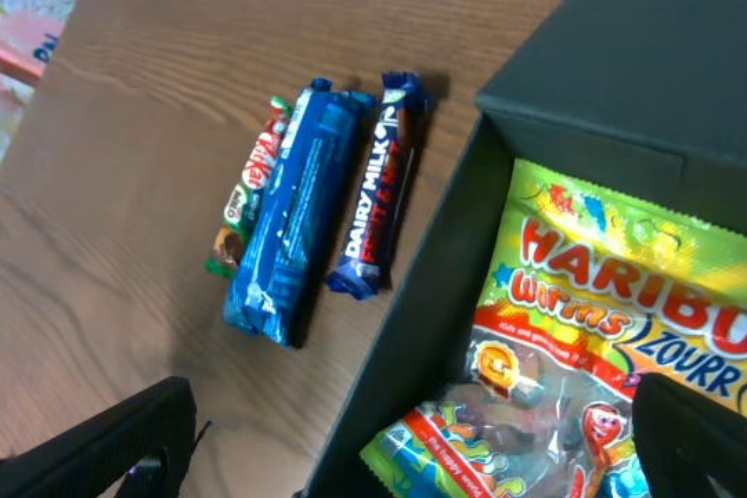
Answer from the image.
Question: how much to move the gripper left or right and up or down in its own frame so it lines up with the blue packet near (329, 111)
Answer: 50 millimetres to the left, 31 millimetres up

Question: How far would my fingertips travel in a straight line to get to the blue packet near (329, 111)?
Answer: approximately 230 millimetres

